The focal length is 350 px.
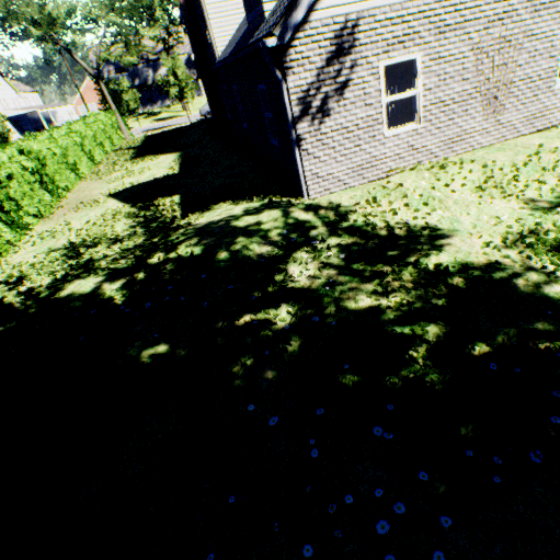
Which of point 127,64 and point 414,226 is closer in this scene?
point 414,226

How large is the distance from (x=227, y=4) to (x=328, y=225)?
13.0 meters

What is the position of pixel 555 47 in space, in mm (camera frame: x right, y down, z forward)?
(6827, -5768, 7986)

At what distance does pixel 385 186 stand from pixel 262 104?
4816mm

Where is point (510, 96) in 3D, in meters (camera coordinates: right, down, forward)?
(5.86, -4.66, 8.32)

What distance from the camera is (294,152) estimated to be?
7772mm

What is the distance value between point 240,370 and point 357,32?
274 inches

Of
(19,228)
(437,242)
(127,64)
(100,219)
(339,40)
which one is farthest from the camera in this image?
(127,64)

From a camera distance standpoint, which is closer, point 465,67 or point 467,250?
point 467,250

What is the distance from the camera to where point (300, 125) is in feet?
24.4

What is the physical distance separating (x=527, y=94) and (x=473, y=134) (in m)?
1.71

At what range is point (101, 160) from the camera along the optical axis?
22425mm

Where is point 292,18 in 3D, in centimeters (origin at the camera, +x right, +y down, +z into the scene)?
(23, -476, 612)

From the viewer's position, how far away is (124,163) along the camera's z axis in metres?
19.6

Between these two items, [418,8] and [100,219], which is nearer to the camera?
[418,8]

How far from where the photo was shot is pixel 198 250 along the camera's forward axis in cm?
683

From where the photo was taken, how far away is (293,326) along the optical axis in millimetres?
4744

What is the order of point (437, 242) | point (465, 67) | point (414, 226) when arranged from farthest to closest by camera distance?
point (465, 67) → point (414, 226) → point (437, 242)

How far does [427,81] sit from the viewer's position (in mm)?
7641

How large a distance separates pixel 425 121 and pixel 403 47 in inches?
67.5

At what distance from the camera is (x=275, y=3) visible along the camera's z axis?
24.5ft

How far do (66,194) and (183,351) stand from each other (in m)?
13.9

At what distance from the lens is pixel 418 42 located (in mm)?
7187
